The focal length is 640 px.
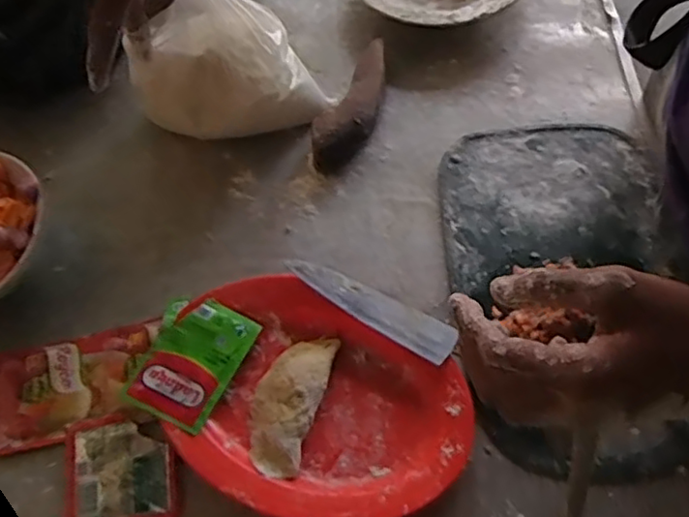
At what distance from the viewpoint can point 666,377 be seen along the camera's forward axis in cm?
28.2

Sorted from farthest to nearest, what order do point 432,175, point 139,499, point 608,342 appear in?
point 432,175 → point 139,499 → point 608,342

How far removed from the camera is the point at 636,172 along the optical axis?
0.539m

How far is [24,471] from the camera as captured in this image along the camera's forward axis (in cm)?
46.0

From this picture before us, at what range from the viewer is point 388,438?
44.7 centimetres

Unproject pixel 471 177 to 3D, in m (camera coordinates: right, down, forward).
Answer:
(0.112, -0.071, 0.552)

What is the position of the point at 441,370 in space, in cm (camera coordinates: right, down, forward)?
(7.1, 8.1, 46.0)

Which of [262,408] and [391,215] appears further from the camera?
[391,215]

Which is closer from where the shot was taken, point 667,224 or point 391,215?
point 667,224

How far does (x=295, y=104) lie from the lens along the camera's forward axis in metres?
0.564

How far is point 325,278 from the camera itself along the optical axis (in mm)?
488

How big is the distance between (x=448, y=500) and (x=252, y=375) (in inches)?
6.57

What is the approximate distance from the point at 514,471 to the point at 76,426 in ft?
1.013

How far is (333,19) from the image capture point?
671mm

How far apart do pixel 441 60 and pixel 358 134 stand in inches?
5.41

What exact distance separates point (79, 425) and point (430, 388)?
0.821 ft

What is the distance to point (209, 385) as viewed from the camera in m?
0.464

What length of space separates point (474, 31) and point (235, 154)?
0.906ft

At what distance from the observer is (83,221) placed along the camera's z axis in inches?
22.22

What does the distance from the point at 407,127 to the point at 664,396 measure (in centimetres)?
36.6

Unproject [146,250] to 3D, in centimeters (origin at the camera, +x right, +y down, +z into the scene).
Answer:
(-16.5, -0.7, 54.6)

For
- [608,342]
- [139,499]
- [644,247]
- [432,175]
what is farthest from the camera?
[432,175]
